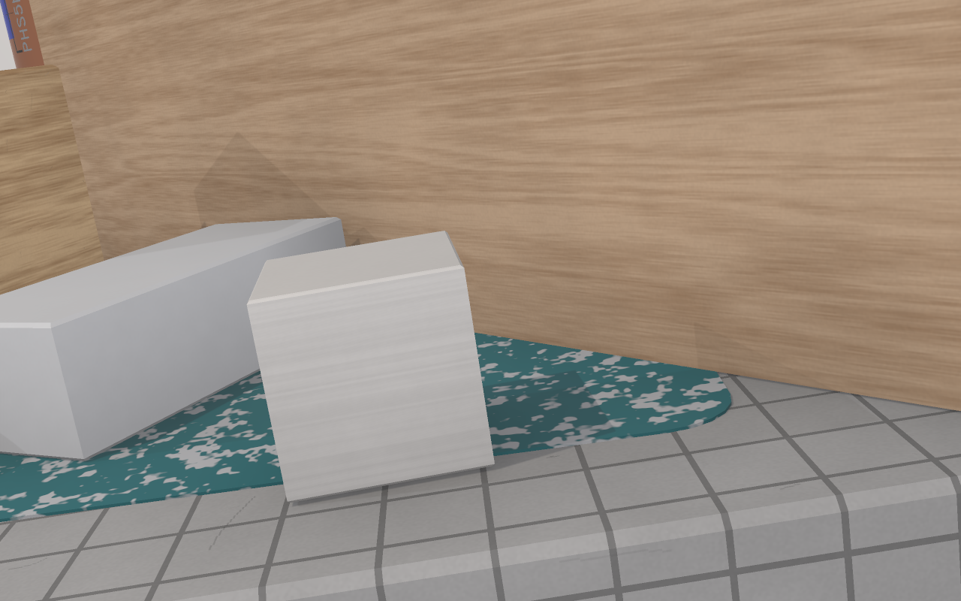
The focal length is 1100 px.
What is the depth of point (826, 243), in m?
0.206
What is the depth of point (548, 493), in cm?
18.8
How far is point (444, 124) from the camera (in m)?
0.279
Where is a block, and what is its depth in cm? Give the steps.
Location: (370, 366)
Opposite edges: (263, 384), (476, 345)
Apparent span = sqrt((476 - 263)**2 + (384 - 345)**2) = 217 px
Actual span ~ 3.8 cm
Distance = focal length * actual span / apparent span = 1100 * 3.8 / 217 = 19.3 cm
